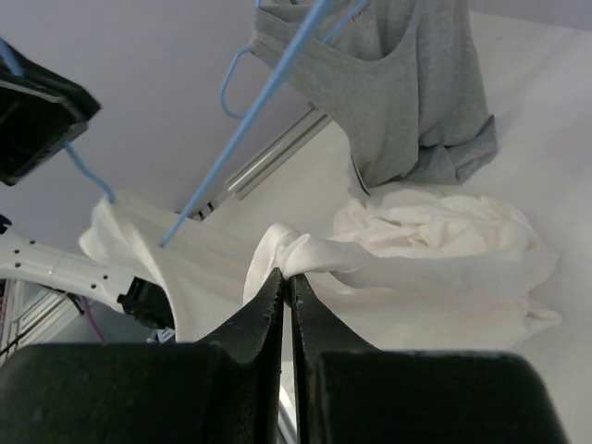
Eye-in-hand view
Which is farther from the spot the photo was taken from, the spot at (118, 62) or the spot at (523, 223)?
spot at (118, 62)
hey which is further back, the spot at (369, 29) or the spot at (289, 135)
spot at (289, 135)
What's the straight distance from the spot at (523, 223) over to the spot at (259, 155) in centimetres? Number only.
50.4
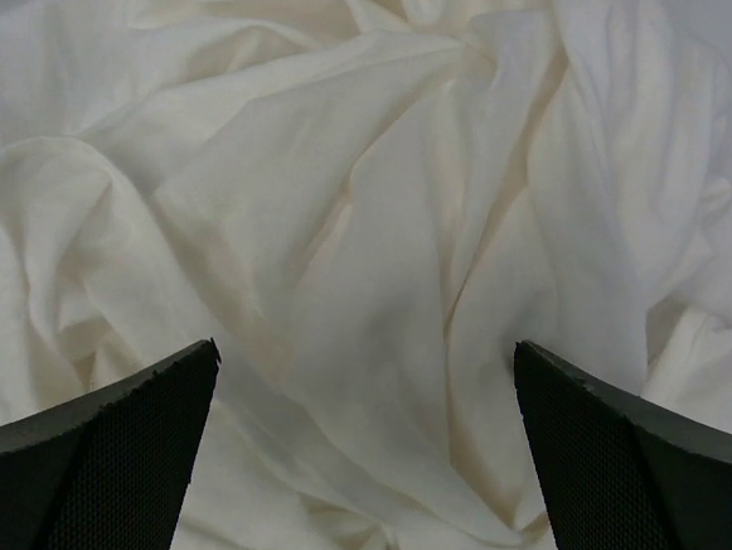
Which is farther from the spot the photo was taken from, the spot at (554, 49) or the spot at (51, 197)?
spot at (51, 197)
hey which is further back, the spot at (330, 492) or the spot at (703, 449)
spot at (330, 492)
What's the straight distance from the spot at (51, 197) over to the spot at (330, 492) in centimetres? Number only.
14.1
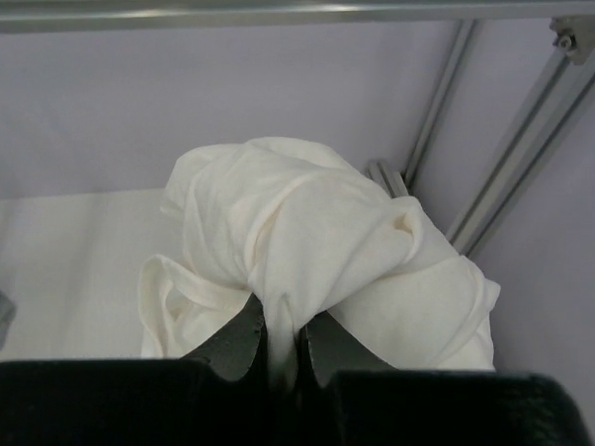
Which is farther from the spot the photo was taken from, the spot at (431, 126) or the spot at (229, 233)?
spot at (431, 126)
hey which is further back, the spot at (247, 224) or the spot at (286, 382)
spot at (247, 224)
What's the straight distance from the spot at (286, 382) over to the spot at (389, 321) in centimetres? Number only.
5.8
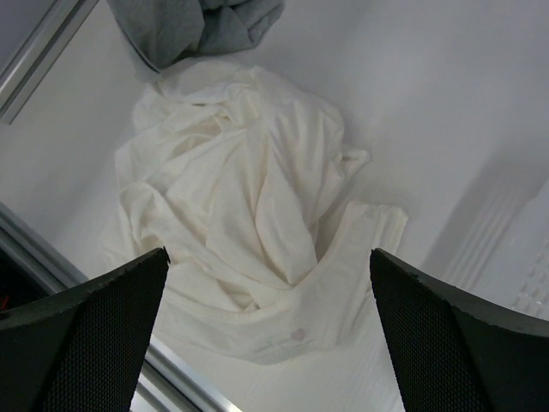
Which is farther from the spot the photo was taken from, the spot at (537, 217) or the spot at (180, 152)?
spot at (180, 152)
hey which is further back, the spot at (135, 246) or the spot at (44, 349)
spot at (135, 246)
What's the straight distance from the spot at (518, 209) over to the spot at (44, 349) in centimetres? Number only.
39.5
